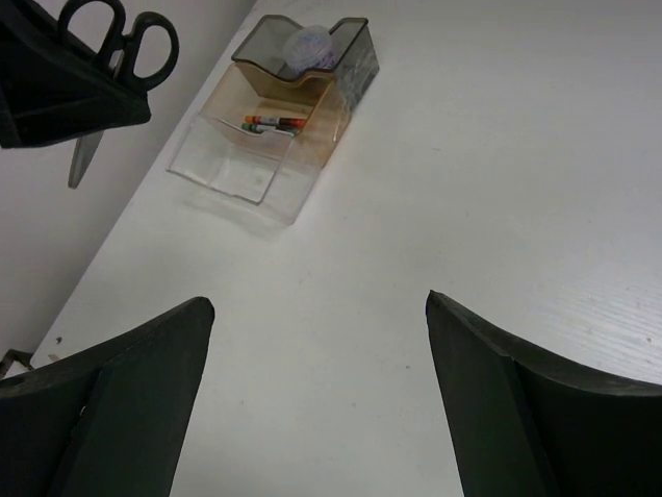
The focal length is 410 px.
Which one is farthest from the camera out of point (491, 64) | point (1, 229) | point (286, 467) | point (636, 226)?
point (1, 229)

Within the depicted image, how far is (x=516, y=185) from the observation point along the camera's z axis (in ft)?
1.209

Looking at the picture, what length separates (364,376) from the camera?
357 mm

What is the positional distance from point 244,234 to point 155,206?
16.9cm

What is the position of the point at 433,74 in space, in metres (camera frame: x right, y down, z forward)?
(0.115, -0.194, 0.457)

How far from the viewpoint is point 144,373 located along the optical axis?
9.6 centimetres

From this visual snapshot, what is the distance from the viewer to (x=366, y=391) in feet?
1.152

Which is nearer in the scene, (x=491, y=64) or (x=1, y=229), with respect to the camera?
(x=491, y=64)

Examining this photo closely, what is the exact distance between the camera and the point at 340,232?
0.425m

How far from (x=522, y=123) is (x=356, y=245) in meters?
0.197

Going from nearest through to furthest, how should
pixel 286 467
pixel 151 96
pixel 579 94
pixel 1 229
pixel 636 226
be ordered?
pixel 636 226
pixel 286 467
pixel 579 94
pixel 1 229
pixel 151 96

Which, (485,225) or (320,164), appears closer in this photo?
(485,225)

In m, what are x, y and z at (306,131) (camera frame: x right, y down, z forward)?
(-0.025, -0.118, 0.417)

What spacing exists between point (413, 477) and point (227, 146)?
436mm

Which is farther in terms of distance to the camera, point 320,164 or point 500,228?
point 320,164

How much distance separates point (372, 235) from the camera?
408 mm

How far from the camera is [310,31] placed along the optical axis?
1.595ft

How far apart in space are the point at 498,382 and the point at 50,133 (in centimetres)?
28.3

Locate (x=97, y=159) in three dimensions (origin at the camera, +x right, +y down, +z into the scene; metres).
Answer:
(-0.328, -0.124, 0.575)

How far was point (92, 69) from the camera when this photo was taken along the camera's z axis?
0.799 ft

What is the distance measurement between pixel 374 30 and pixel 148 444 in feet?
1.792

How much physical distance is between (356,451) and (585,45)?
1.422 ft

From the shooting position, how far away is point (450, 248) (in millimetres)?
371
